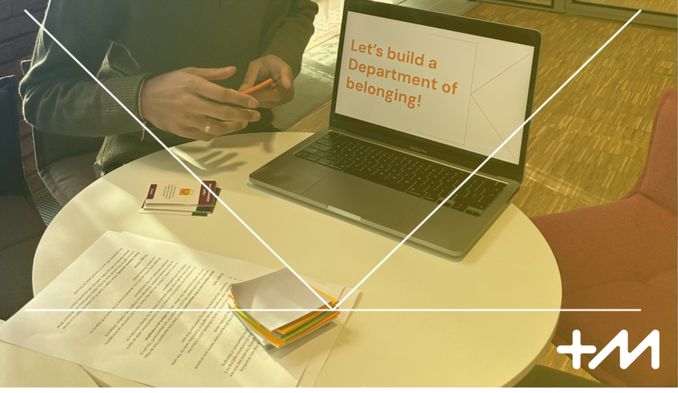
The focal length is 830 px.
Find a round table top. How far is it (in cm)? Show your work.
Position in the image: (346, 262)
Edges: (86, 190), (549, 332)
Size in pixels = sqrt((549 - 86)^2 + (332 - 190)^2) = 484 px
True size: about 58.6 cm
Distance from the camera = focal length * true size / size in pixels = 830 * 58.6 / 484 = 100.5 cm
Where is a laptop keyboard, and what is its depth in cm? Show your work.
Position in the image: (402, 171)
Edges: (308, 145), (496, 198)
Size in pixels = sqrt((496 - 308)^2 + (198 - 145)^2) = 195 px
True size: about 26.8 cm
Distance from the camera = focal length * true size / size in pixels = 830 * 26.8 / 195 = 114.1 cm
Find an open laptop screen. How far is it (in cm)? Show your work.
Position in the image: (435, 84)
Edges: (341, 57), (525, 108)
Size in pixels = sqrt((525 - 341)^2 + (108 - 57)^2) = 191 px
True size: about 26.5 cm
Distance from the camera = focal length * true size / size in pixels = 830 * 26.5 / 191 = 115.2 cm
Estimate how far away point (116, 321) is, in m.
0.92
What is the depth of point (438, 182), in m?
1.11
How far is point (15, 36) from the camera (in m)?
1.72
